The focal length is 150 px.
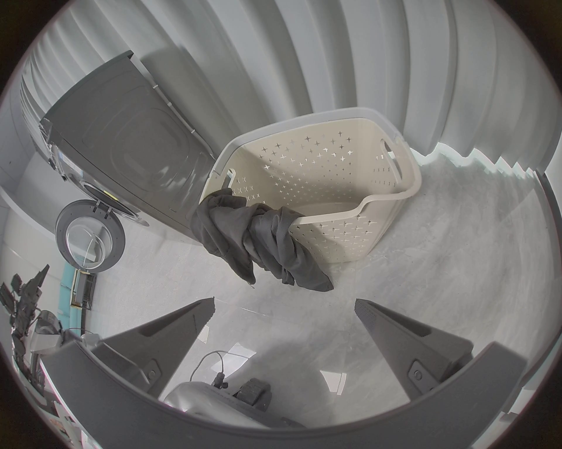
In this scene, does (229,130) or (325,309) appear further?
(229,130)

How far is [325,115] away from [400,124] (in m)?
0.472

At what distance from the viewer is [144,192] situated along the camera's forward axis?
0.391m

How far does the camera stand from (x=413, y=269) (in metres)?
0.373

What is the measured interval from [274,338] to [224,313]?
226 millimetres

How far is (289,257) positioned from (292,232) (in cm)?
4.2

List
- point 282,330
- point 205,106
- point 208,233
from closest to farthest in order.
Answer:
point 208,233, point 282,330, point 205,106

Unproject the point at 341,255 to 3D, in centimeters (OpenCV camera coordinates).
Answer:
(16.2, 8.6, 39.3)

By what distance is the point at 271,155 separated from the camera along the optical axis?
15.96 inches

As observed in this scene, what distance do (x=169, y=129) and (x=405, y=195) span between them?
0.724 m

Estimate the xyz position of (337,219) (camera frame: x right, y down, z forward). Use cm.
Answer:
(7.9, -0.6, 20.8)

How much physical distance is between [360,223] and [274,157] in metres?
0.301

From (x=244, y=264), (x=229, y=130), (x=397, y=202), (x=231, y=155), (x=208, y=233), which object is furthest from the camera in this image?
(x=229, y=130)

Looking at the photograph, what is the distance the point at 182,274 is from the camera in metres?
0.698

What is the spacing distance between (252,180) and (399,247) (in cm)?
52.1

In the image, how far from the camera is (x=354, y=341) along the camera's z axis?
34.8 cm

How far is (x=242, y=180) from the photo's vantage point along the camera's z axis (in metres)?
0.416

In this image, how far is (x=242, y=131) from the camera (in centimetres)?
61.7

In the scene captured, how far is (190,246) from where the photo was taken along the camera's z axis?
769 millimetres

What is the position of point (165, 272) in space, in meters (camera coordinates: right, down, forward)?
(-0.713, 0.299, 0.761)

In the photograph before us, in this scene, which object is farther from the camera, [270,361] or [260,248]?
[270,361]

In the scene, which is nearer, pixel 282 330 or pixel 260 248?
pixel 260 248

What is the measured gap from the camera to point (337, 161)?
0.395 meters
